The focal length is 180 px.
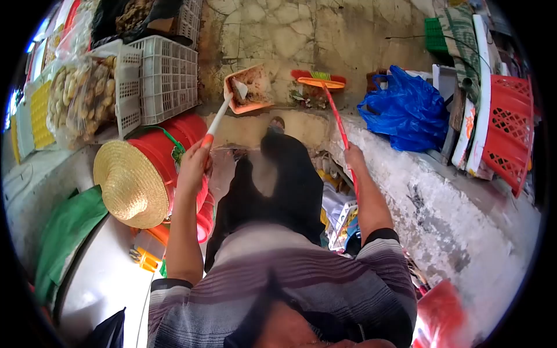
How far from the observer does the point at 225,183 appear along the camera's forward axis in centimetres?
140.4

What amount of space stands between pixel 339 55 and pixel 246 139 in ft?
2.862

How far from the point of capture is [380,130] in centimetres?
54.3

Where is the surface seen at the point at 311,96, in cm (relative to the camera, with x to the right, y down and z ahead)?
(25.3, -48.6, 112.3)

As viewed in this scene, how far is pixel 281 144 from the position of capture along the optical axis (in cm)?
69.8

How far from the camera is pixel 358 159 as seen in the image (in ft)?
1.799

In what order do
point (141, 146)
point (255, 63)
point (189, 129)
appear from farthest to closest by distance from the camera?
1. point (255, 63)
2. point (189, 129)
3. point (141, 146)

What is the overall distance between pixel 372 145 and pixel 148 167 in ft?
2.765

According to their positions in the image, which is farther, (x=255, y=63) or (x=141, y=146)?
(x=255, y=63)

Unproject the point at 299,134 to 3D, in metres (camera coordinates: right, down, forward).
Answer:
(0.156, -0.210, 1.108)

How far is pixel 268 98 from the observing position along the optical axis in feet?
3.197

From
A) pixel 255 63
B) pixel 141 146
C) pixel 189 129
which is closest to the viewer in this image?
pixel 141 146

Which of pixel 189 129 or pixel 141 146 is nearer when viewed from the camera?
pixel 141 146

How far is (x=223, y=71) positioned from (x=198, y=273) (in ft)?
3.551

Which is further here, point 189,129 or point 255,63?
point 255,63

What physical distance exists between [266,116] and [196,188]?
0.775m

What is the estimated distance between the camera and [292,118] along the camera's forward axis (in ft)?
3.504

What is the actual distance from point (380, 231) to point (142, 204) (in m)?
0.686

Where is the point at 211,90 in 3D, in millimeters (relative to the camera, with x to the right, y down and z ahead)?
(-411, -504, 1031)

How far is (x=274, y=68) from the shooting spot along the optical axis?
1023 mm

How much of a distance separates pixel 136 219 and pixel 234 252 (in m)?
0.515

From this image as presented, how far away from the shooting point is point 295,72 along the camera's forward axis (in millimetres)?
1046

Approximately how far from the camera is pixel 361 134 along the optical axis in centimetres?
76.2
